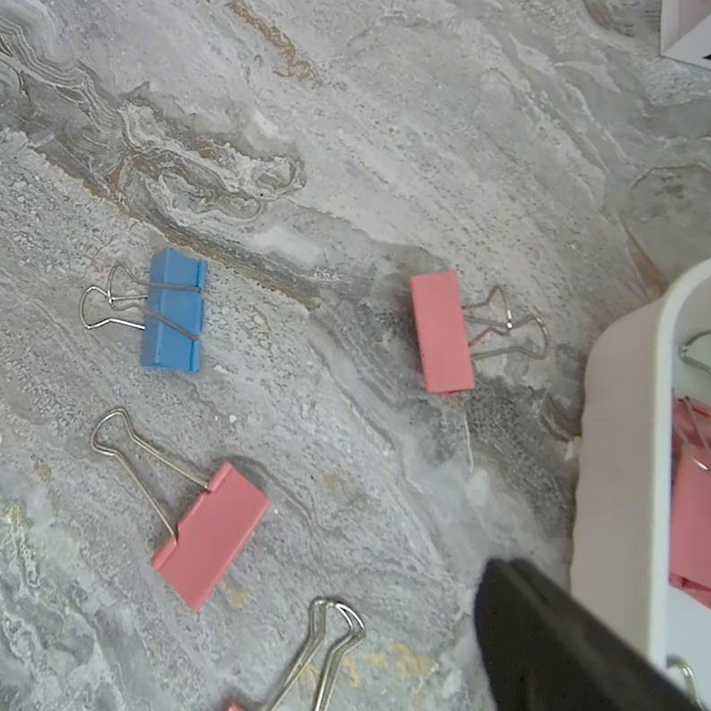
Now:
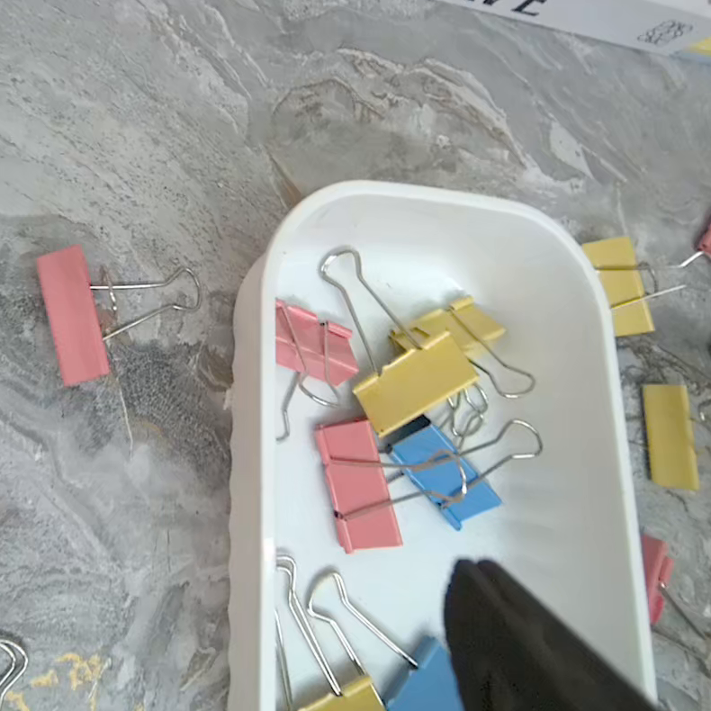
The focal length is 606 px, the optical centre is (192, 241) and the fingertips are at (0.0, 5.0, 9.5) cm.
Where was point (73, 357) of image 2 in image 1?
[440, 369]
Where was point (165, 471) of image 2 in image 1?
[502, 502]
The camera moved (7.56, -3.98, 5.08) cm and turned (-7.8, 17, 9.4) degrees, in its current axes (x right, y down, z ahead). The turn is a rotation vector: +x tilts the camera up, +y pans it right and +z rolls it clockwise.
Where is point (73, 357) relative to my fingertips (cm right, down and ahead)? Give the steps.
Same point in image 1: (440, 369)
Lens distortion: small
Without the rotation = (440, 369) rotated by (7.8, -17, -9.4) degrees = (255, 254)
Parallax in x = 255 − 73 = 182 px
Pixels from centre = 255 − 192 = 63 px
Depth = (focal length × move right − pixels from centre × move ahead) / parallax = (606 × 7.56 − 63 × 5.08) / 182 = (4581.36 − 320.04) / 182 = 4261.32 / 182 = 23.4 cm
Right of the camera ≈ -4.6 cm
Down from the camera ≈ 4.2 cm
Offset = (right, down, depth) − fingertips = (-4.6, 4.2, 23.4) − (0.0, 5.0, 9.5) = (-4.6, -0.8, 13.9) cm
Between the fingers? no
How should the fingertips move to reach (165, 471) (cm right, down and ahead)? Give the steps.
Same point in image 1: (502, 502)
Lens distortion: small
Without the rotation = (502, 502) rotated by (7.8, -17, -9.4) degrees = (319, 356)
Parallax in x = 319 − 165 = 154 px
Pixels from centre = 319 − 192 = 127 px
Depth = (focal length × move right − pixels from centre × move ahead) / parallax = (606 × 7.56 − 127 × 5.08) / 154 = (4581.36 − 645.16) / 154 = 3936.2 / 154 = 25.6 cm
Right of the camera ≈ -1.2 cm
Down from the camera ≈ 9.1 cm
Offset = (right, down, depth) − fingertips = (-1.2, 9.1, 25.6) − (0.0, 5.0, 9.5) = (-1.2, 4.1, 16.1) cm
Between the fingers? no
